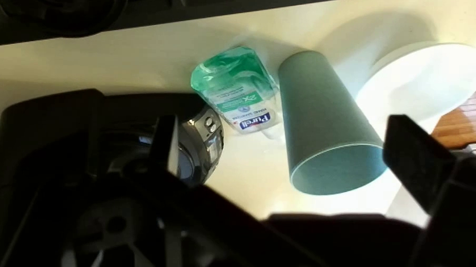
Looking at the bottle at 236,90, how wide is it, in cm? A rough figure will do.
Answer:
7 cm
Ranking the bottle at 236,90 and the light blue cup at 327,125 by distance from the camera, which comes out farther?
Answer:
the bottle
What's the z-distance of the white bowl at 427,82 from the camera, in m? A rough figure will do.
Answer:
0.44 m
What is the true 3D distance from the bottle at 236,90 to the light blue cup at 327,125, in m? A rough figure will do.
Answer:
0.10 m
